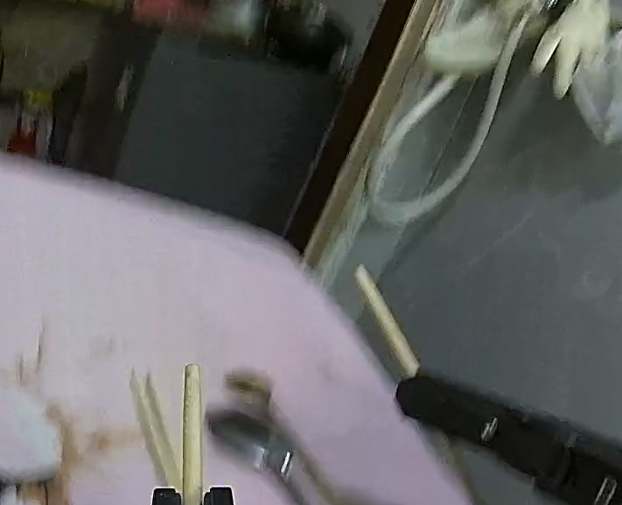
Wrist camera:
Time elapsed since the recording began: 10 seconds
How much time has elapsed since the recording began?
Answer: 10 seconds
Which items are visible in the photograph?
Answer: Pale sticks, black gripper parts, a dark-handled object, a hose, a glove
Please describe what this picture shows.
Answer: A tilted, somewhat blurry view shows a pale pink surface with brownish marks, dark gripper parts with pale sticks, a dark-handled object, and a room with a light-coloured hose and a glove in the background.
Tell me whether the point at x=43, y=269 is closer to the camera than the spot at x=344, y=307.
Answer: yes
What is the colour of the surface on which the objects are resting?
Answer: Pale pink
